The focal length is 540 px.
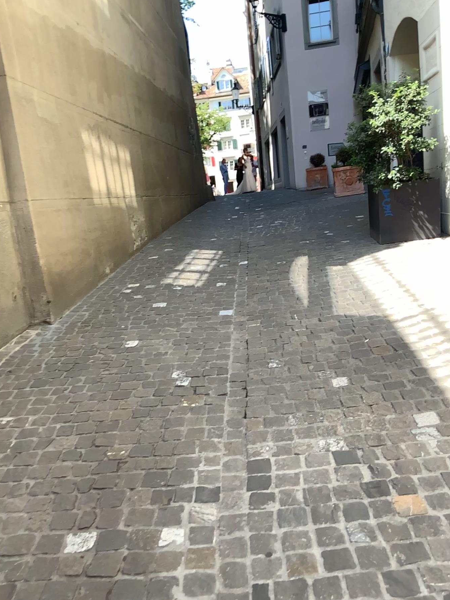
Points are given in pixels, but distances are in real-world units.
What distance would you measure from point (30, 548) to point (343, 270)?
352 cm

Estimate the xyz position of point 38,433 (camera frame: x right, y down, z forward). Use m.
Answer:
(-0.92, 0.66, 2.64)

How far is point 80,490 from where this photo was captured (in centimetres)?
218

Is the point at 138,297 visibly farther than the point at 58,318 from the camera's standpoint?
Yes

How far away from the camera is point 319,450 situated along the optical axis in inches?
89.3

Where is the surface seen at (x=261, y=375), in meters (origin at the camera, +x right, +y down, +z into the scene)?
(0.21, 0.43, 3.05)

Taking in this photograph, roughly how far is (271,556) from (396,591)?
1.32ft

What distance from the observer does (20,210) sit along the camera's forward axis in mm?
3958

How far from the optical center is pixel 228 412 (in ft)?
8.82

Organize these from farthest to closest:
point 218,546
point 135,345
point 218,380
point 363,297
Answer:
point 363,297
point 135,345
point 218,380
point 218,546

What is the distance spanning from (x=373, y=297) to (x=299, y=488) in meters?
2.17

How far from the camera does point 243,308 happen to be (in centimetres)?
420

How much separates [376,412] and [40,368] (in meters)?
2.10

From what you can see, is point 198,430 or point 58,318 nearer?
point 198,430

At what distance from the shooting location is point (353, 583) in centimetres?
162

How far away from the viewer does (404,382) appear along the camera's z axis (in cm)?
269

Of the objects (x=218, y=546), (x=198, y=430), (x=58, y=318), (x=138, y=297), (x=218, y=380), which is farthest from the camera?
(x=138, y=297)

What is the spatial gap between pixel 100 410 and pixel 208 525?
108 cm

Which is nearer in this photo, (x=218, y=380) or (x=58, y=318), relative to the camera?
(x=218, y=380)

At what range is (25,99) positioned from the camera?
4.17 m

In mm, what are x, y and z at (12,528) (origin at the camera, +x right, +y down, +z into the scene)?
(-794, 857, 2004)

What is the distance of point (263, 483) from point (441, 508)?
66 centimetres

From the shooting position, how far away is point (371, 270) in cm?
458
